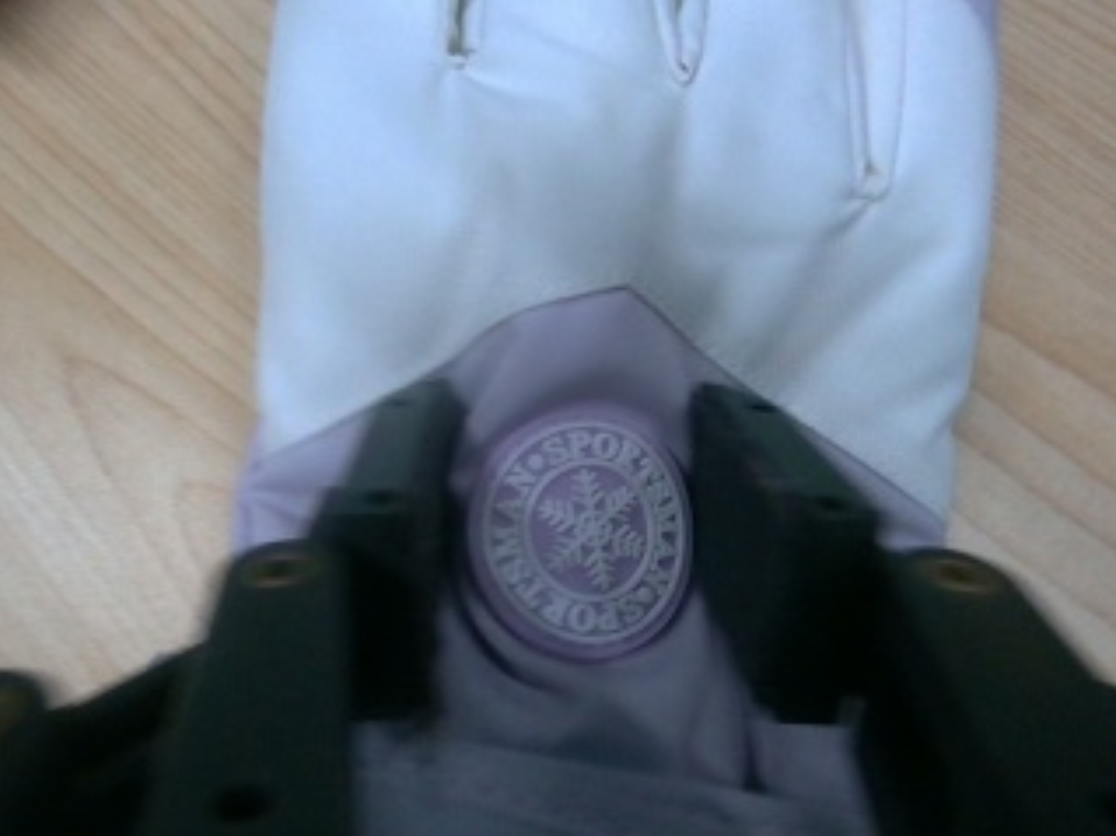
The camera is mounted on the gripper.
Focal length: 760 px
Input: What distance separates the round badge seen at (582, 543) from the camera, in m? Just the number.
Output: 0.092
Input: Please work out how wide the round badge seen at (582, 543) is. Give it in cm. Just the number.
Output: 2.7
